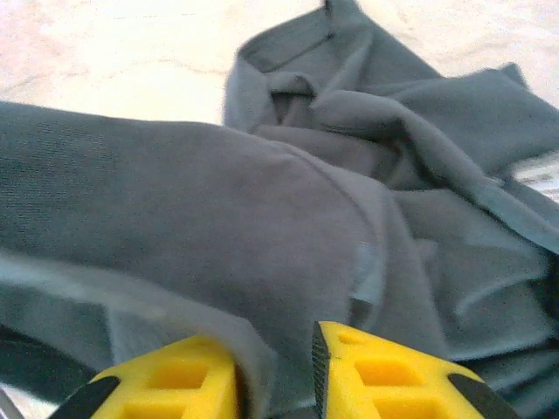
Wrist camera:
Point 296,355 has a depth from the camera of 10.5 cm.
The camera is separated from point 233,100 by 25.8 cm.
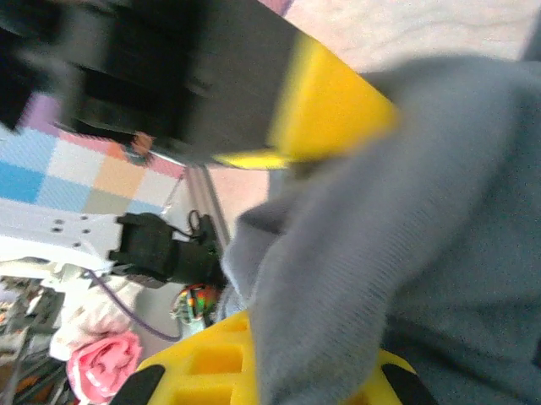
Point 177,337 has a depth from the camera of 53.1 cm.
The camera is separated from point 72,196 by 69.4 cm.
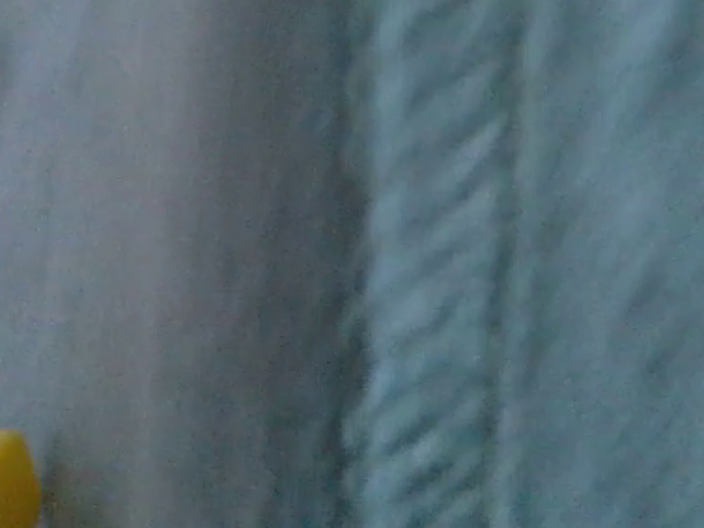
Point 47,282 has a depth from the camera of 11.7 cm.
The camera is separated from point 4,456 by 9.1 cm.
